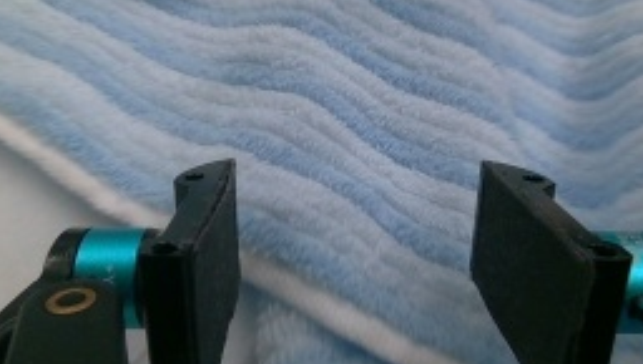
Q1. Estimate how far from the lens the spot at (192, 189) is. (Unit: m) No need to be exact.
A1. 0.09

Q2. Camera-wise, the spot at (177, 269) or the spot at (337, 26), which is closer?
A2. spot at (177, 269)

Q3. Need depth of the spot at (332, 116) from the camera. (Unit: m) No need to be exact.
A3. 0.13

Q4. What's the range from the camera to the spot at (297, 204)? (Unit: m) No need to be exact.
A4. 0.11

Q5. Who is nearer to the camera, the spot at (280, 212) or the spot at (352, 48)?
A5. spot at (280, 212)

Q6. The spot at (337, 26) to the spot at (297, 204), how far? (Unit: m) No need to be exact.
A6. 0.06

